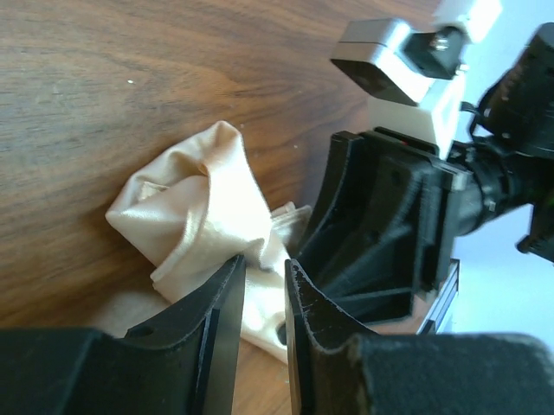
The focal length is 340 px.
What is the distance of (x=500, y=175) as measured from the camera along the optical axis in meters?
0.20

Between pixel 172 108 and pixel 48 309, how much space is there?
0.317 ft

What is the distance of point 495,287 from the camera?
67.8 centimetres

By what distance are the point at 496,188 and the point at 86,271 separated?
219mm

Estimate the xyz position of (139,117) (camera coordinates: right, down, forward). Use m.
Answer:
(-0.061, -0.040, 0.144)

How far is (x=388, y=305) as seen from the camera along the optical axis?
199 mm

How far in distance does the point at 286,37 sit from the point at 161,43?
0.310 ft

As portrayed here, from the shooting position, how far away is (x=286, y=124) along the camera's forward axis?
8.79 inches

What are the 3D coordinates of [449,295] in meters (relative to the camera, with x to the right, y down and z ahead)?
(0.338, 0.172, 0.677)

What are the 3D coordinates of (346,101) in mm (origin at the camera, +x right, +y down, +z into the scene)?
(54, -91, 282)

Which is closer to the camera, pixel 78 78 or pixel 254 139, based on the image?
pixel 78 78

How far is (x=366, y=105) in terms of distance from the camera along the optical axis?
31.2 cm

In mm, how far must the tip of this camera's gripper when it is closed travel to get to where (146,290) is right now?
56

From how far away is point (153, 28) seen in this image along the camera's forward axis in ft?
0.47

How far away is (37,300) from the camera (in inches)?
4.74

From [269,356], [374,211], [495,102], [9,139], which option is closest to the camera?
[9,139]

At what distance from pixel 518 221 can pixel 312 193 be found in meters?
0.55

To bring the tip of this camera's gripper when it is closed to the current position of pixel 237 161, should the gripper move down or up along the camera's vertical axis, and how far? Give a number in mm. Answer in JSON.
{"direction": "up", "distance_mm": 46}

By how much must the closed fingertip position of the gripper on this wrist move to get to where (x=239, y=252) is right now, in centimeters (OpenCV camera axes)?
(-1.1, -0.6, 0.0)

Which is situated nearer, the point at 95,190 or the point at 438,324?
the point at 95,190

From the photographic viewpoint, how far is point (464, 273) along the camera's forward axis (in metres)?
0.71

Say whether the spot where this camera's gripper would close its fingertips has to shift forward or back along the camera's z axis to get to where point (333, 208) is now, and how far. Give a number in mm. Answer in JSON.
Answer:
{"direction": "forward", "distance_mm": 52}

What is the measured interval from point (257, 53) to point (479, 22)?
0.369 feet

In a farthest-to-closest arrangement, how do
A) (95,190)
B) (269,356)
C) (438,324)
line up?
(438,324) → (269,356) → (95,190)

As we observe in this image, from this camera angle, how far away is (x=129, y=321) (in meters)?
0.15

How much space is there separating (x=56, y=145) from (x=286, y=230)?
5.45 inches

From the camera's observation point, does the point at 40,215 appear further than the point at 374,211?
No
